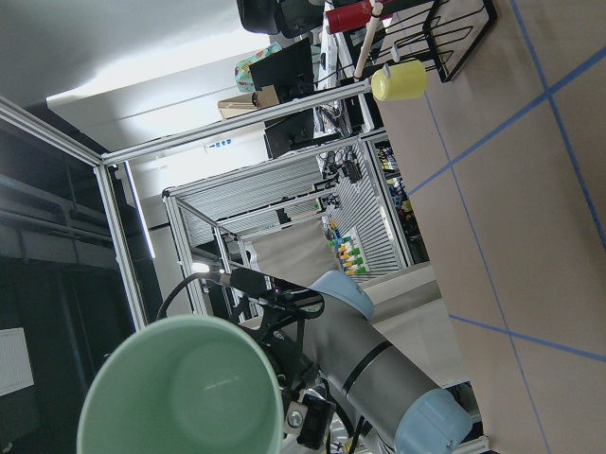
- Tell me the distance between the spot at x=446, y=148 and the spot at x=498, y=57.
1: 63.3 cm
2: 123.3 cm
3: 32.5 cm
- 3
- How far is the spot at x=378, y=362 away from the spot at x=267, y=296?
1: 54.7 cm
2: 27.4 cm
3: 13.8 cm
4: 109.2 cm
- 3
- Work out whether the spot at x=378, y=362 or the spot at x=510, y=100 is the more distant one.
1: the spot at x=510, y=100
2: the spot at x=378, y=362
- 1
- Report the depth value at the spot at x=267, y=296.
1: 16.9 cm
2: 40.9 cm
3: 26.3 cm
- 2
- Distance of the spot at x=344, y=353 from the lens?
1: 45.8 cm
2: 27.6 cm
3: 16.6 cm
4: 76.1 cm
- 1
